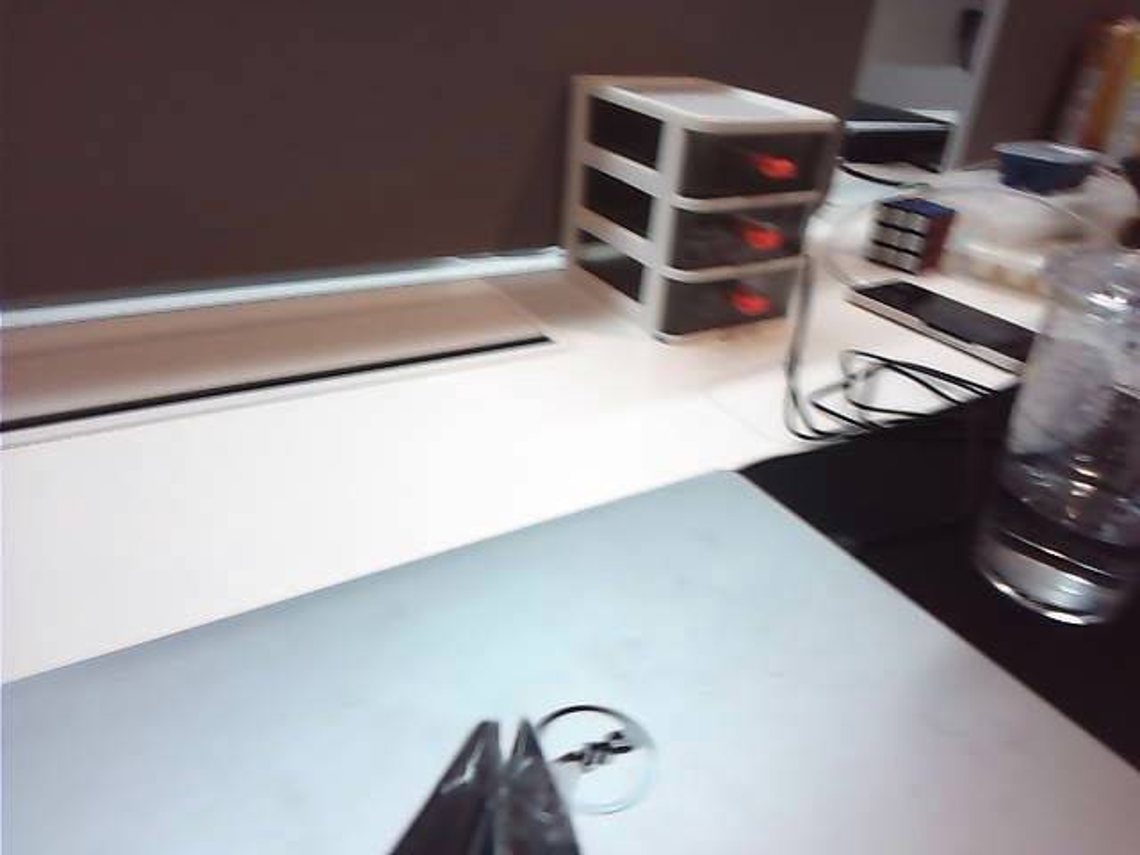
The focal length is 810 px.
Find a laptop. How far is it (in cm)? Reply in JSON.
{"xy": [711, 658], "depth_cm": 29.9}
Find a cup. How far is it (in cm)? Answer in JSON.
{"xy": [1071, 446], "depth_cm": 33.8}
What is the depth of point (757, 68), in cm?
72.1
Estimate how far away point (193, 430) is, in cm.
43.7
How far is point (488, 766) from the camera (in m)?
0.09
